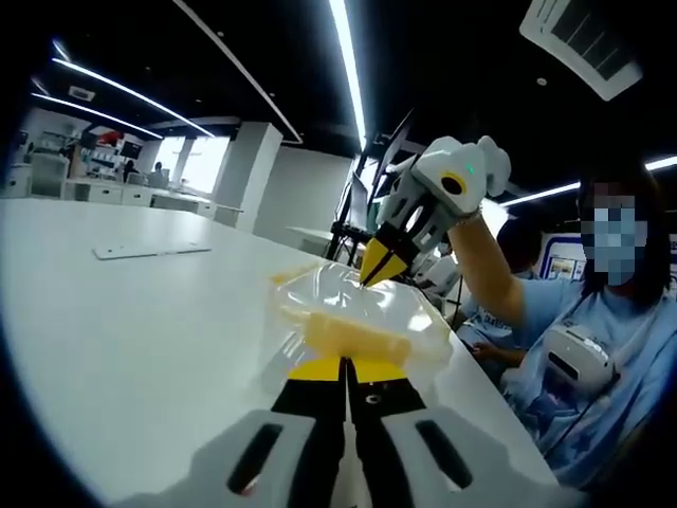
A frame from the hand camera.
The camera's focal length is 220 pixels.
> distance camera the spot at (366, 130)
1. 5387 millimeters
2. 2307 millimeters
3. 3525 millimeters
3. 3525 millimeters
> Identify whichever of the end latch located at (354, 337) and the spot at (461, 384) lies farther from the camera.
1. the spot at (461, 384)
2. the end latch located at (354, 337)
1. the spot at (461, 384)
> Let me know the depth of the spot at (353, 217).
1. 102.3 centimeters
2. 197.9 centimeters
1. 102.3 centimeters
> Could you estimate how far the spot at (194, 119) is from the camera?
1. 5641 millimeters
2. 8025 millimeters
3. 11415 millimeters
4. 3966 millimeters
4. 3966 millimeters
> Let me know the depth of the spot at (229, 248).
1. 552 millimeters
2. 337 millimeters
1. 552 millimeters
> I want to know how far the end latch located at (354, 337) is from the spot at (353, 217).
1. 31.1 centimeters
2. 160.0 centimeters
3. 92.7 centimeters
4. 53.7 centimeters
3. 92.7 centimeters
